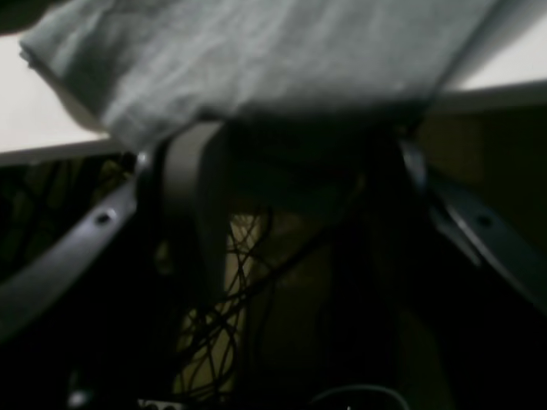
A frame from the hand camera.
**Question:** Where along the depth axis is point (x=20, y=189), counting from the camera?
**Answer:** ~0.857 m

**Question:** Out of point (x=532, y=2) and point (x=267, y=235), which one is the farther away?
**Answer:** point (x=267, y=235)

**Question:** Depth check: which is nearer the camera, point (x=419, y=197) or point (x=107, y=124)?
**Answer:** point (x=419, y=197)

**Question:** Next, the distance between point (x=419, y=197) and point (x=267, y=235).
**Answer:** ~0.883 m

**Question:** Estimate the camera's range to point (x=452, y=233).
**Answer:** ~0.076 m

**Question:** For this image, determine the depth of point (x=526, y=275).
**Answer:** ~0.062 m

